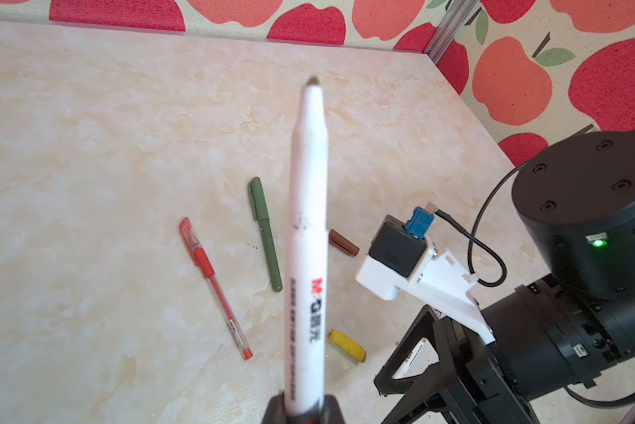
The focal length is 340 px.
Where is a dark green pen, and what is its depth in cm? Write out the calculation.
Pixel: (268, 244)
Opposite edges: (252, 178), (278, 292)
Span in pixels = √((278 - 252)² + (292 - 178)²) = 117 px
Real span ≈ 13.4 cm
Distance = focal length · real span / span in pixels = 340 · 13.4 / 117 = 38.9 cm
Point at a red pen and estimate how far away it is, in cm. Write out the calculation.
Pixel: (215, 287)
Opposite edges: (181, 221), (250, 358)
Span in pixels = √((250 - 181)² + (358 - 221)²) = 153 px
Real span ≈ 14.9 cm
Distance = focal length · real span / span in pixels = 340 · 14.9 / 153 = 33.1 cm
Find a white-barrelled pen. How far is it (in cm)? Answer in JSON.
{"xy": [306, 248], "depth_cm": 7.5}
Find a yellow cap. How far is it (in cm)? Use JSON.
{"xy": [347, 346], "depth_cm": 35.0}
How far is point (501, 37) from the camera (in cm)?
73.3
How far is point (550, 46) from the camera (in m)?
0.658
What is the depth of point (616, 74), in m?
0.584
